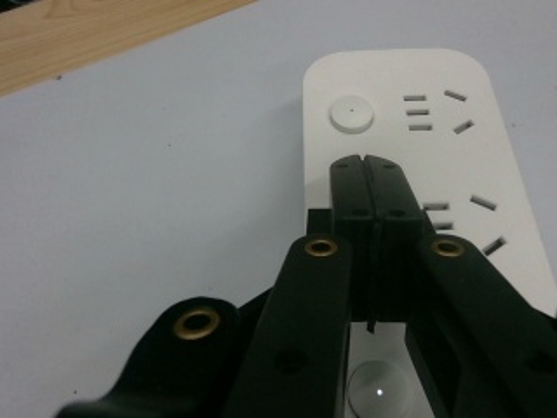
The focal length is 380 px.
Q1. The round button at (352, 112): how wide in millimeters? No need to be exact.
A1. Maybe 14 mm.

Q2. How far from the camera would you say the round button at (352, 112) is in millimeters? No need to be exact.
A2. I'd estimate 132 mm.

